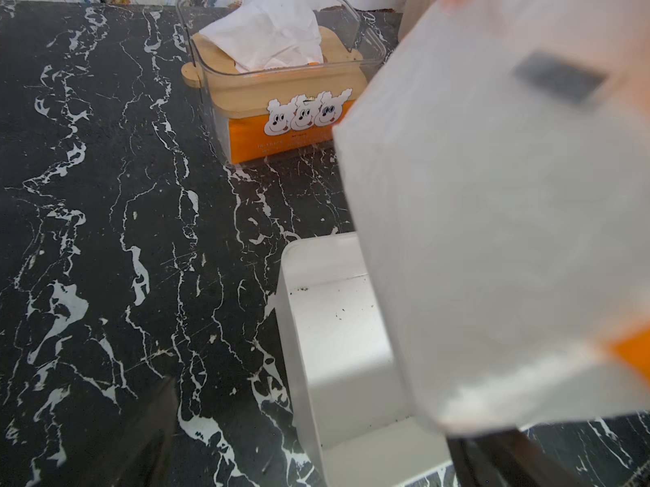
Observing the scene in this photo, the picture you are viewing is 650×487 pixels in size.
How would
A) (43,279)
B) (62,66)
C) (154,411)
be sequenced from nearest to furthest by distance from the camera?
(154,411) → (43,279) → (62,66)

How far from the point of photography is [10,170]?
0.23m

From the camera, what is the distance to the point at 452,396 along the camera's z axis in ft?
0.19

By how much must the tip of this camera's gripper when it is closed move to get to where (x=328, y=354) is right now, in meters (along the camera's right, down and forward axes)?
(0.007, 0.041, 0.140)

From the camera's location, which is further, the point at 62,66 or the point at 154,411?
the point at 62,66

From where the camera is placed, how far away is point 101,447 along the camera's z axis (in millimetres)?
63

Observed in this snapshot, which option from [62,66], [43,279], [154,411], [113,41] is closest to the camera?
[154,411]

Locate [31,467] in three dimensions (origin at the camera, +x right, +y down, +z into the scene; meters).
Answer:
(-0.186, 0.133, 0.165)

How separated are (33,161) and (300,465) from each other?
34.6cm

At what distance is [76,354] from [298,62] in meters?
0.30

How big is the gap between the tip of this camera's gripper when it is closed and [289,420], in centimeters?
14.0

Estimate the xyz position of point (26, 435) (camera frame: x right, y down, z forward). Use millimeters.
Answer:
(-195, 118, 170)

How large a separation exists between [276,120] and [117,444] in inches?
9.86

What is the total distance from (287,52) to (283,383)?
11.00 inches

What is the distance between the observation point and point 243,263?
0.25m

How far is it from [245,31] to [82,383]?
295 millimetres

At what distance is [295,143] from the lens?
302 millimetres

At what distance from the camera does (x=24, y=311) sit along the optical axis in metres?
0.20

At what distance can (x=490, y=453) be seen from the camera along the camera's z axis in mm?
76

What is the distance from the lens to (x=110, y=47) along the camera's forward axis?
32.6 cm

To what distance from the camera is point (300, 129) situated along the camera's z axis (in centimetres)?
28.4

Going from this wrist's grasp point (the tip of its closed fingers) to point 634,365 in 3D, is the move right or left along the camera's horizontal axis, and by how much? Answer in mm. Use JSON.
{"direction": "right", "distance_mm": 56}

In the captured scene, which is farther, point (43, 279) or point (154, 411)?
point (43, 279)

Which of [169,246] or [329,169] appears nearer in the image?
[169,246]

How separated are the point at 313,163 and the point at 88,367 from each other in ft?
0.89

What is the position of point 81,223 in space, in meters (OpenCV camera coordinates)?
(-0.218, -0.017, 0.231)

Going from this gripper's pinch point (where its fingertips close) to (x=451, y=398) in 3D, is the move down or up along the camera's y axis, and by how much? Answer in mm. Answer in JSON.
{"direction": "up", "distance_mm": 18}
